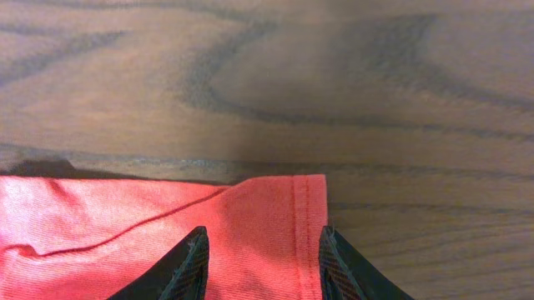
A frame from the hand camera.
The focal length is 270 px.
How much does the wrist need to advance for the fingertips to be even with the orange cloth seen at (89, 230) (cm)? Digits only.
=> 2.1
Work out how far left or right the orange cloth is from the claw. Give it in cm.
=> 7.8 left
